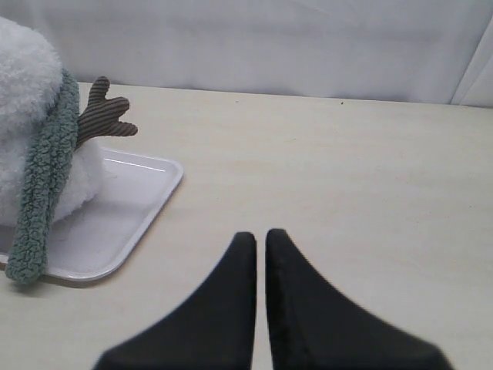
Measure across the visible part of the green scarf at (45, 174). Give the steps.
True size ≈ 18.6 cm
Opposite edges: (19, 281), (70, 74)
Apparent size = √((70 - 19)² + (281 - 74)²) = 213 px
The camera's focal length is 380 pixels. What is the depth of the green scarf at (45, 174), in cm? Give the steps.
Depth = focal length · true size / apparent size = 380 · 18.6 / 213 = 33.2 cm
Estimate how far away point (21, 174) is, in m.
0.32
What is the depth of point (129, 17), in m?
0.64
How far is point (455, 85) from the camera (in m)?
0.69
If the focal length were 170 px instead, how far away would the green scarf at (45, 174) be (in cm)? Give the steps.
Depth = focal length · true size / apparent size = 170 · 18.6 / 213 = 14.8 cm
